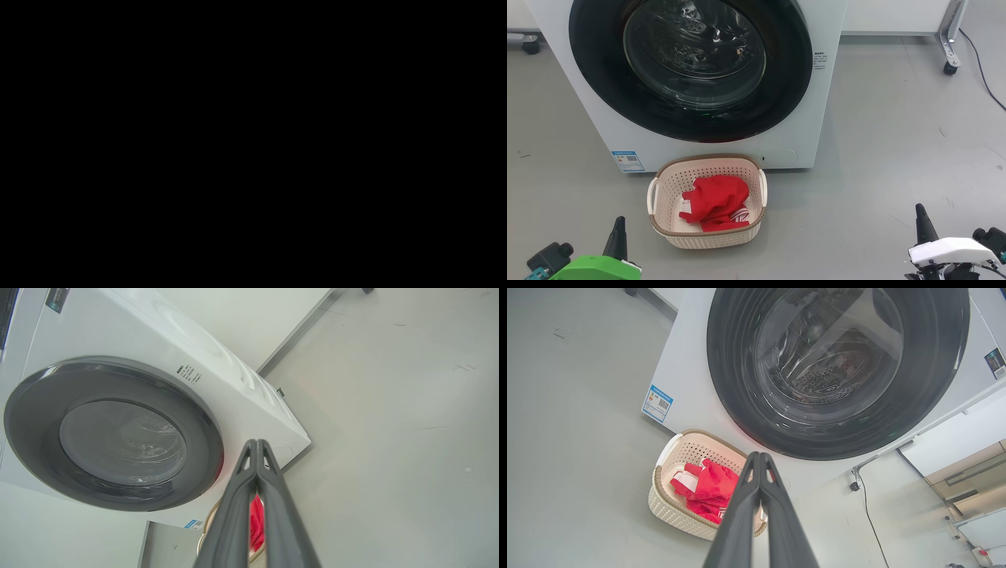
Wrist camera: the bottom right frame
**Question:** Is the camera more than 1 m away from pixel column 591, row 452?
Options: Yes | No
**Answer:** No

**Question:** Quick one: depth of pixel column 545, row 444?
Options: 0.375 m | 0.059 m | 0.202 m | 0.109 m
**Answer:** 0.375 m

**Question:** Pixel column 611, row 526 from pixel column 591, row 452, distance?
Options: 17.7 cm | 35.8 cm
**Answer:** 17.7 cm

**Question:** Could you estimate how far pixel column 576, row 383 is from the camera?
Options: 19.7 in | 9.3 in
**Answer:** 19.7 in

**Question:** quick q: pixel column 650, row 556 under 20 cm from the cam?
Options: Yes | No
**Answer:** No

